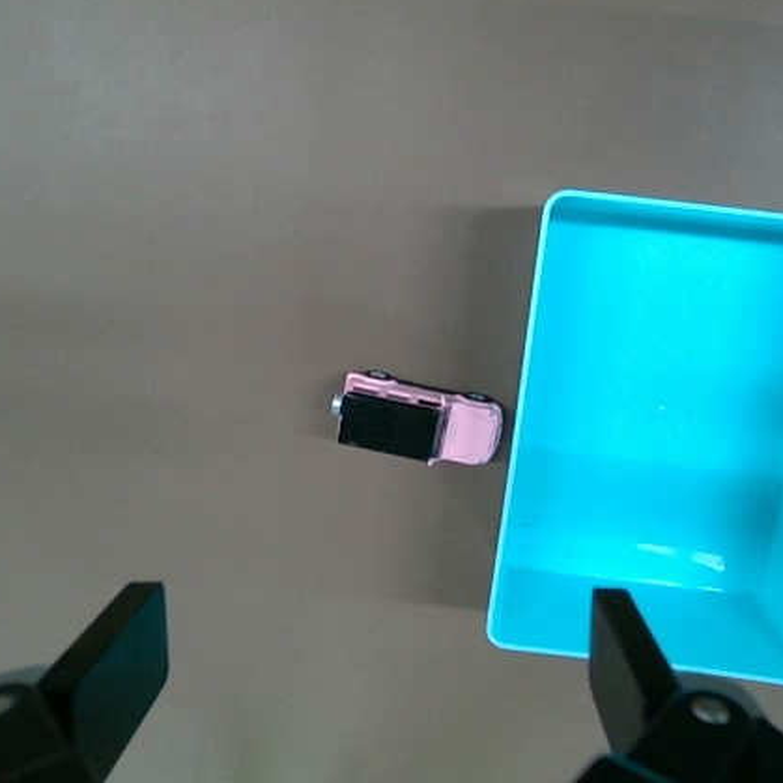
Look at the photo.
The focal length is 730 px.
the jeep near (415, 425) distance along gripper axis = 345 mm
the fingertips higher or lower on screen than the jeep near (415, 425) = lower
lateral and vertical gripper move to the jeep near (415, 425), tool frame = right by 2 mm, down by 42 mm
